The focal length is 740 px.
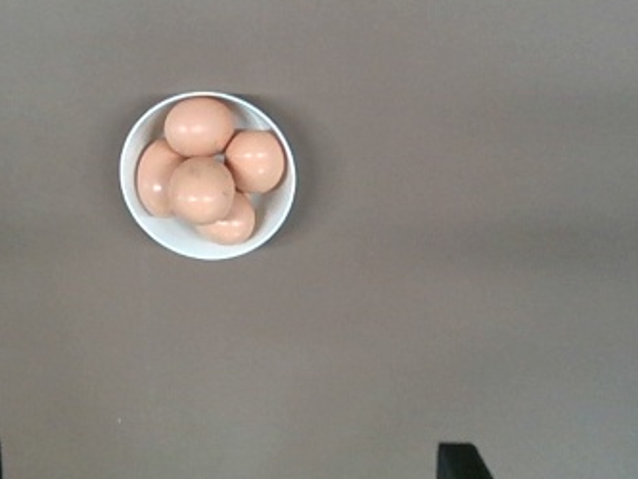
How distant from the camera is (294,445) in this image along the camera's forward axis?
0.635 m

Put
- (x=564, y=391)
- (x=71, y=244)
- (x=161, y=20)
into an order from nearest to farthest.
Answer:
(x=161, y=20) → (x=71, y=244) → (x=564, y=391)

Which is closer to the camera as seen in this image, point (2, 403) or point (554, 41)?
point (554, 41)

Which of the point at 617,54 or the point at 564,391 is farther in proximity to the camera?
the point at 564,391

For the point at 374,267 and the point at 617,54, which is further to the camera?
the point at 374,267

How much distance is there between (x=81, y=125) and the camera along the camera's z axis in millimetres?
525

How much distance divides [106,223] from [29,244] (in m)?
0.064

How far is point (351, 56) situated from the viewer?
1.661ft

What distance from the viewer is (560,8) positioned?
0.494 metres

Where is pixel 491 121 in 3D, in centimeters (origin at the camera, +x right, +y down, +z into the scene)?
(12.1, -8.3, 52.5)

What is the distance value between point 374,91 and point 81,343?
30.9 cm

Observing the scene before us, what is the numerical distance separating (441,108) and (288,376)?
0.247 meters

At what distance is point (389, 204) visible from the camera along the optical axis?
54.9 centimetres

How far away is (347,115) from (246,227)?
10.7 centimetres

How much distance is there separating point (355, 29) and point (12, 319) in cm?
35.3

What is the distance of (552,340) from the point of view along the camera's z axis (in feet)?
1.952

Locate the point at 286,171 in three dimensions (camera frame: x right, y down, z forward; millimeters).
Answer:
(-23, -47, 503)

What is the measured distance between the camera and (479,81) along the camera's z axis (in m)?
0.514

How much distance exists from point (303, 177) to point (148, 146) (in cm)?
11.5

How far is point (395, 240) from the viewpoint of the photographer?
0.561 metres

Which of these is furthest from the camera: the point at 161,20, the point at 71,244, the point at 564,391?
the point at 564,391

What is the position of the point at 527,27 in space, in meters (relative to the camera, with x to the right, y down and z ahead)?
(0.140, -0.143, 0.500)

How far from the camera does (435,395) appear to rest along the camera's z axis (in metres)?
0.615
